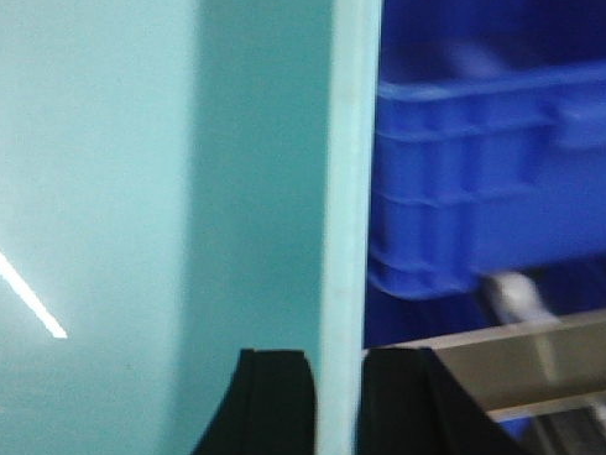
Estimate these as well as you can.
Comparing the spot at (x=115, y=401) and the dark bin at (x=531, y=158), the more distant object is the dark bin at (x=531, y=158).
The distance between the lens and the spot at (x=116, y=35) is 20.5 centimeters.
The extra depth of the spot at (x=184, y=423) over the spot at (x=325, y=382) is 10.3 centimeters.
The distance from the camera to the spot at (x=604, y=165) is 40.3 centimeters.
